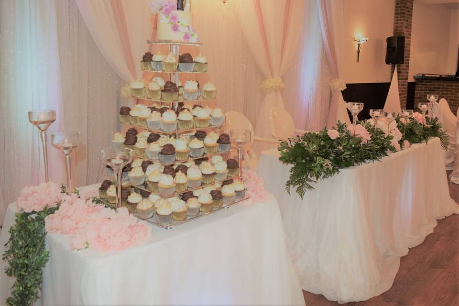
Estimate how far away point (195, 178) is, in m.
1.91
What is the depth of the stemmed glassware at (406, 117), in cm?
425.4
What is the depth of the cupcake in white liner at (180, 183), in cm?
184.3
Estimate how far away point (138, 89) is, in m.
2.06
